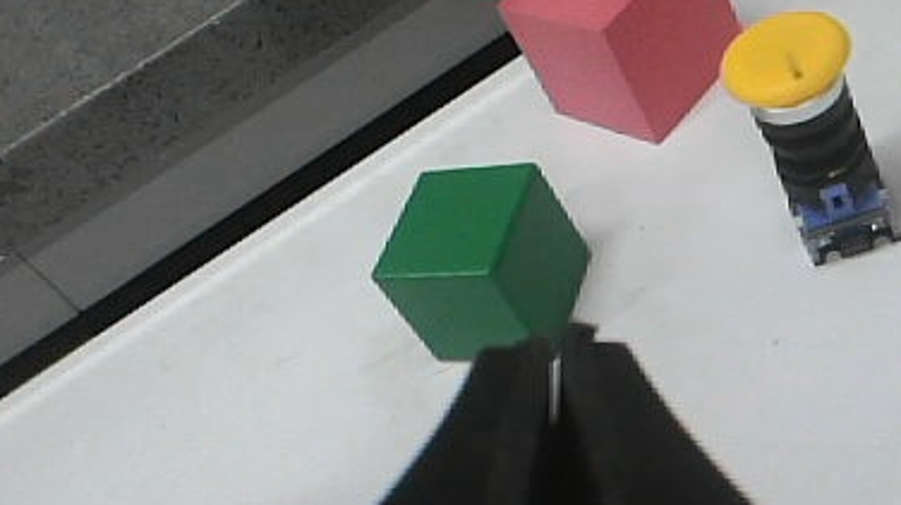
gripper opening for the yellow cap at (784, 61) ... 3.6 cm
straight-line distance the green cube at (482, 264) to the pink cube at (621, 22) ... 10.8 cm
